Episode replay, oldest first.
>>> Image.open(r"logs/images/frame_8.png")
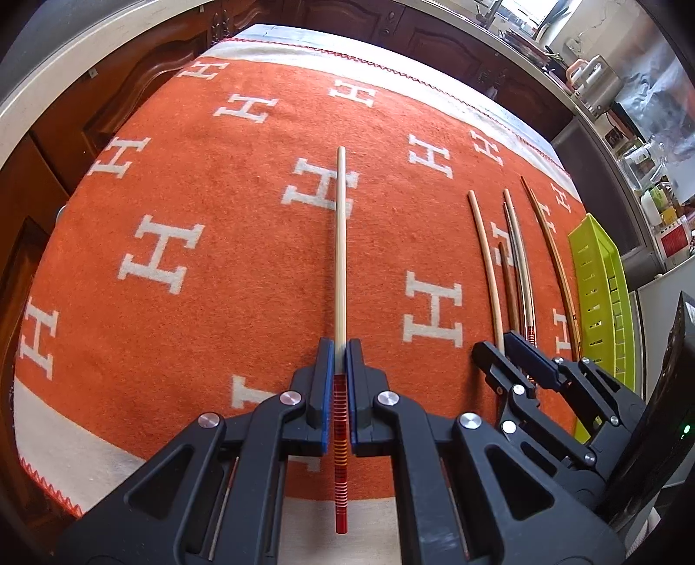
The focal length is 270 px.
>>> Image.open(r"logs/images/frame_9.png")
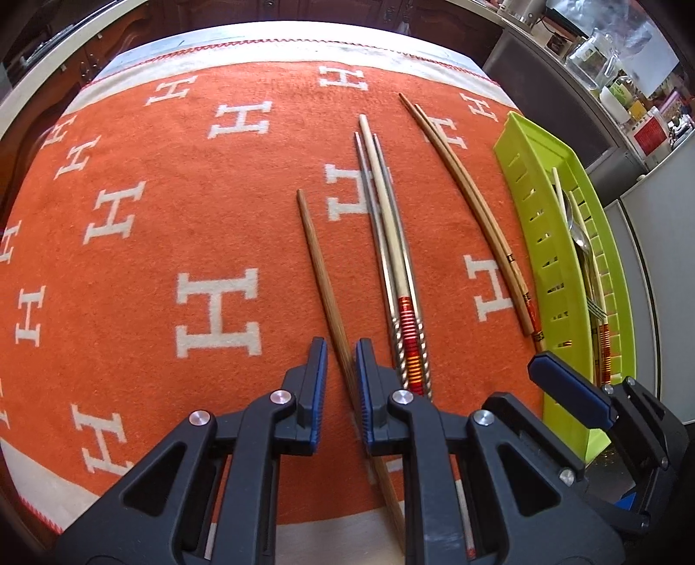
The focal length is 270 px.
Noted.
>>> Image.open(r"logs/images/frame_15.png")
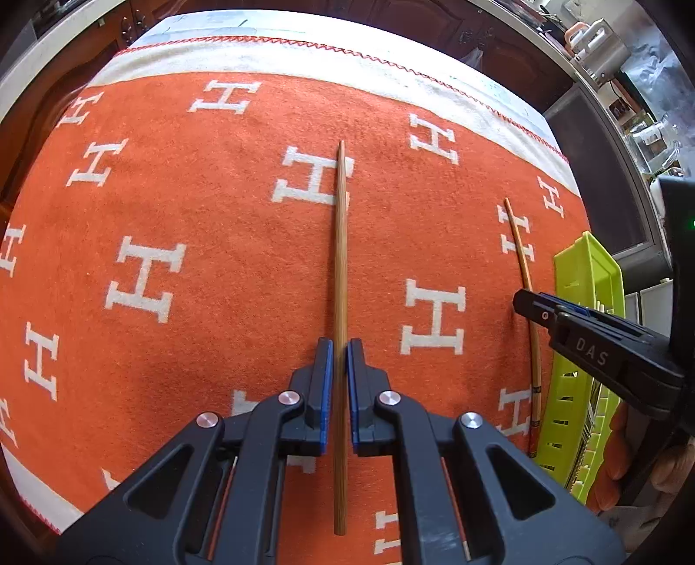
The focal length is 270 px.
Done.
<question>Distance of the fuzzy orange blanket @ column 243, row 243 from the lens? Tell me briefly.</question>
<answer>It's about 0.140 m away.</answer>
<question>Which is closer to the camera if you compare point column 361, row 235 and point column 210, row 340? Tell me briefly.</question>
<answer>Point column 210, row 340 sits closer.</answer>
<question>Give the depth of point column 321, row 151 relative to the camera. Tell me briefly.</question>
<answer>Close to 0.167 m.</answer>
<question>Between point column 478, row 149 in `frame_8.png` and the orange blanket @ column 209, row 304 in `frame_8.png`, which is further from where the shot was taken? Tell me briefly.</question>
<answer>Point column 478, row 149 in `frame_8.png` is more distant.</answer>
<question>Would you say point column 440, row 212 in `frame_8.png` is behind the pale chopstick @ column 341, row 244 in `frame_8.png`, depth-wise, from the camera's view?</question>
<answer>Yes</answer>
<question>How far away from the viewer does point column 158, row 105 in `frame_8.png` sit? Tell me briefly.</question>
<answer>The camera is 0.175 m from point column 158, row 105 in `frame_8.png`.</answer>
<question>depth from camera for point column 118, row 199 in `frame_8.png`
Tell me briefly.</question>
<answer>The depth is 0.135 m.</answer>
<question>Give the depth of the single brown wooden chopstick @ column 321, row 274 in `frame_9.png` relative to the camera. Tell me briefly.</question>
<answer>Depth: 0.141 m.</answer>
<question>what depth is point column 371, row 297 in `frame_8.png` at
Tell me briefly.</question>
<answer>The camera is 0.157 m from point column 371, row 297 in `frame_8.png`.</answer>
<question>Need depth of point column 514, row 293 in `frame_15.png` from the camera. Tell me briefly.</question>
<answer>Looks like 0.177 m.</answer>
